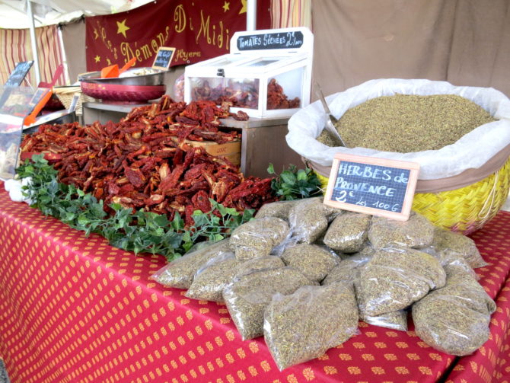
direct distance the metal pan near (127,78)–the surface at (90,301):
1.32 metres
which nearer the price tag near (372,186) vs the glass display case near (257,73):
the price tag
the surface at (408,184) range from camera:
1.23 metres
the metal pan near (127,78) observed depth:
2.44 metres
distance from camera to the clear plastic bag near (309,323):
1.00 metres
